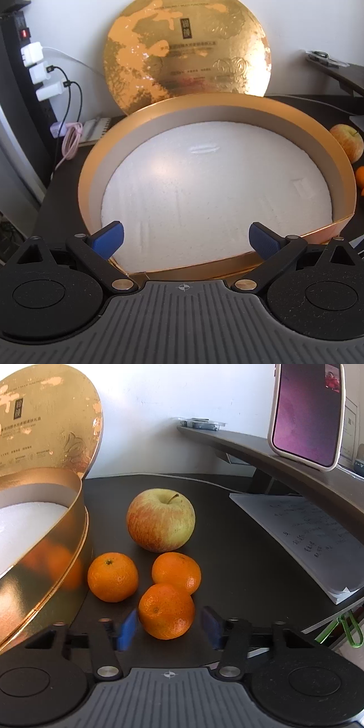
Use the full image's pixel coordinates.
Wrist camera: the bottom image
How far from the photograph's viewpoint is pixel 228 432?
0.389m

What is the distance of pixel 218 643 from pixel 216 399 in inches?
21.26

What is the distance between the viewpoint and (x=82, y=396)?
0.936 feet

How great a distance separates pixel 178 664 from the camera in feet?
0.451

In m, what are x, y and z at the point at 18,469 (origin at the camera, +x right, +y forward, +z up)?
(-0.308, 0.289, 0.155)

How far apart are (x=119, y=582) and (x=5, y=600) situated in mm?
95

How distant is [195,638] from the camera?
0.515ft

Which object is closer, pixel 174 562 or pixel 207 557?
pixel 174 562

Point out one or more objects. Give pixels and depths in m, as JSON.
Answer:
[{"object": "apple", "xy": [161, 520], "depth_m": 0.203}, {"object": "raised shelf", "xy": [336, 489], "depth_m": 0.115}, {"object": "phone", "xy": [307, 411], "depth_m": 0.155}, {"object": "back tangerine", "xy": [176, 573], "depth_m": 0.173}, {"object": "box", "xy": [27, 588], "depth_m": 0.103}]

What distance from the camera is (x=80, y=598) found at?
6.56 inches

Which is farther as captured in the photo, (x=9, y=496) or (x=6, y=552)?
(x=9, y=496)

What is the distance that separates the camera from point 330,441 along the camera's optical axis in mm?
156

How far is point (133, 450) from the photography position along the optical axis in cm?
45.5

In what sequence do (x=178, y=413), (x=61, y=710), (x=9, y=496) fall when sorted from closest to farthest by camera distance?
1. (x=61, y=710)
2. (x=9, y=496)
3. (x=178, y=413)

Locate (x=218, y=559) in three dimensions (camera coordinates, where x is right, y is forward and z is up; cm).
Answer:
(4.3, 24.4, -1.5)

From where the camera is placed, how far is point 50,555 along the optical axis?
125 mm

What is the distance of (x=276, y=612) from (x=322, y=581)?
9.5 cm

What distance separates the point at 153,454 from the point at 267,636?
486 millimetres
